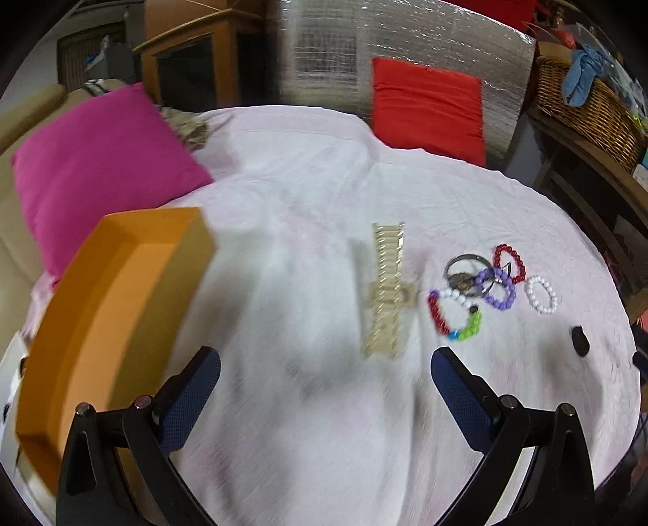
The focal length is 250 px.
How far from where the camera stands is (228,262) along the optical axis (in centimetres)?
27.7

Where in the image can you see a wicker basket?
(587,109)

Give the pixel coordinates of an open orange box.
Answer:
[109,308]

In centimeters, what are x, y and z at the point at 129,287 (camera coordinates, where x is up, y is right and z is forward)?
(-1.1, -24.8, 24.7)

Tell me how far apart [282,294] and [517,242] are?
1.248 ft

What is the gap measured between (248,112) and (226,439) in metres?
0.680

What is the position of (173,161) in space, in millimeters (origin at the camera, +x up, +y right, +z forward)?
(222, -287, 373)

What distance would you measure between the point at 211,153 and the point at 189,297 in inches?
16.68

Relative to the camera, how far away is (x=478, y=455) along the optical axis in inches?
5.67

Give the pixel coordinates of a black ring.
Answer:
(579,342)

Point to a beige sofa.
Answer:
[16, 227]

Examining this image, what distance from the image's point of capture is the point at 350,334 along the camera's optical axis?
8.94 inches

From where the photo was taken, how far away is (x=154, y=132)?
344mm

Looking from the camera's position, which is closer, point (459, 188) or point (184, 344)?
point (184, 344)

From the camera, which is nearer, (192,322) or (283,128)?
(192,322)

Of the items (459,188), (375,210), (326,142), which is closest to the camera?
(375,210)

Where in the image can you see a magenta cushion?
[97, 162]

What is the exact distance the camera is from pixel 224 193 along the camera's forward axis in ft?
1.286

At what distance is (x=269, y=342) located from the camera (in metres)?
0.217

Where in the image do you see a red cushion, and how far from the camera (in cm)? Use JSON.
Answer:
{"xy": [425, 109], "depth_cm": 61.1}

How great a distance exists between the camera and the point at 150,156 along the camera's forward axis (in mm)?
334

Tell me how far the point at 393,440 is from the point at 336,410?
5.4 centimetres

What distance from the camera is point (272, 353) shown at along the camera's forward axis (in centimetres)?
21.0
